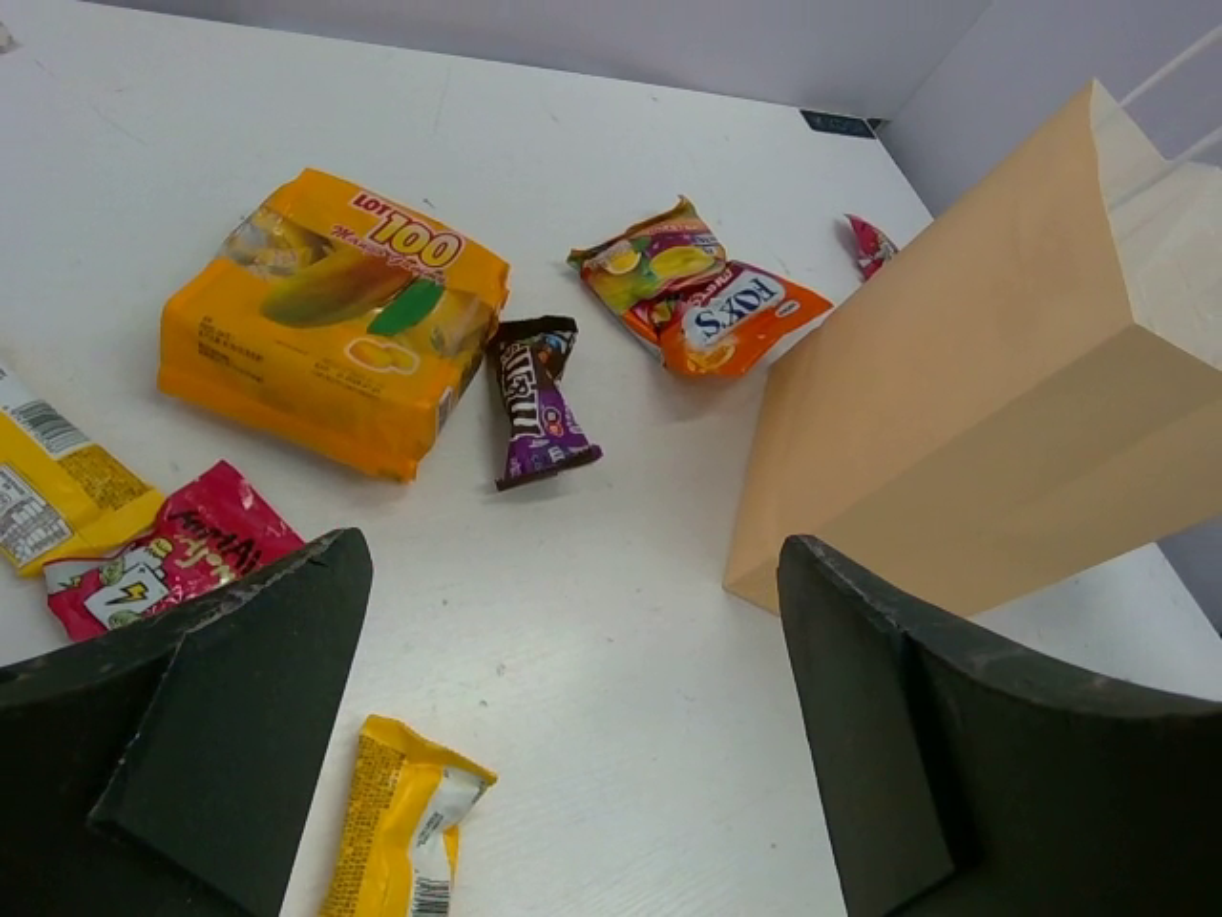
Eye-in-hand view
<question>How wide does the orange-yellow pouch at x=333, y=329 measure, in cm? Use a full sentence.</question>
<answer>Width-wise, the orange-yellow pouch at x=333, y=329 comes in at 13.9 cm.</answer>
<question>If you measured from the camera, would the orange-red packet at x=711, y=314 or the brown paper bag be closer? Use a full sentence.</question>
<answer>Between the orange-red packet at x=711, y=314 and the brown paper bag, the one more in the foreground is the brown paper bag.</answer>
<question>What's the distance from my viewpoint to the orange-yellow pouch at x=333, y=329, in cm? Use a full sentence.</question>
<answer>Looking through the camera, the orange-yellow pouch at x=333, y=329 is about 37.2 cm away.</answer>
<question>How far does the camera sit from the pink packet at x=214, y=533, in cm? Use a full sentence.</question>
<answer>Seen from the camera, the pink packet at x=214, y=533 lies at a depth of 35.5 cm.</answer>
